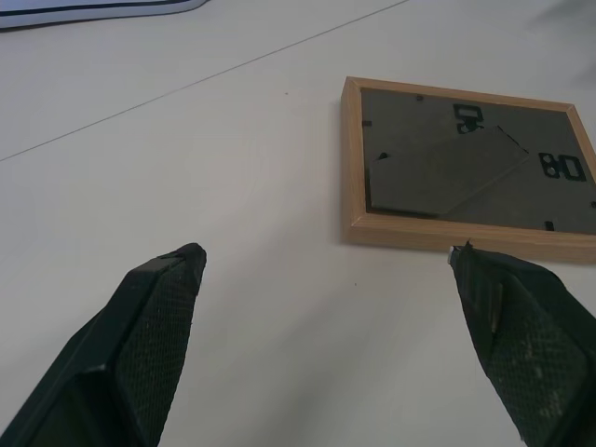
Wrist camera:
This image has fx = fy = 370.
[INFO] the spot at (525, 372) range from camera: 0.07 m
[INFO] farther from lens, the spot at (158, 418) or the spot at (307, 108): The spot at (307, 108)
[INFO] measured depth of the spot at (420, 121): 0.23 m
